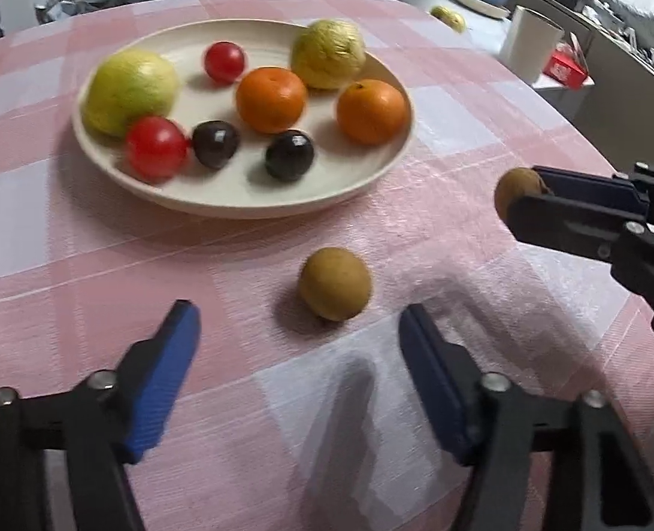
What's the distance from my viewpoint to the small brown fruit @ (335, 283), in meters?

0.130 meters or so.

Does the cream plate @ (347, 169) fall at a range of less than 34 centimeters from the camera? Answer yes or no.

yes

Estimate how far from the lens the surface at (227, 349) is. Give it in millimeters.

I'd estimate 133 millimeters.

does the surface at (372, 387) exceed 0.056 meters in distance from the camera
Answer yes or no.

yes

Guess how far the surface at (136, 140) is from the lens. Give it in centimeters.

About 14.3 centimeters from the camera.

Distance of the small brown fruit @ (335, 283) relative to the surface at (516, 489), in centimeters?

roughly 9.3 centimeters

